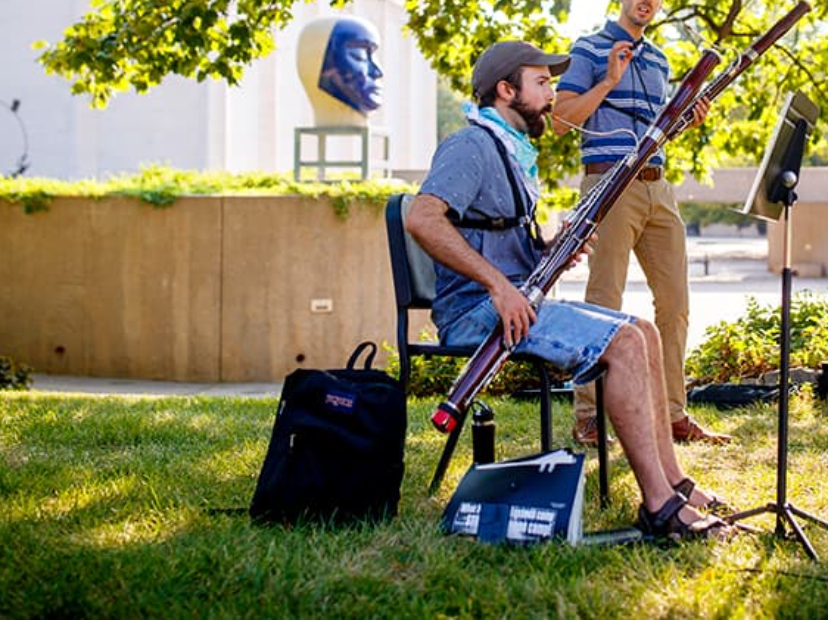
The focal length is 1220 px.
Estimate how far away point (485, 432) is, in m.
4.14
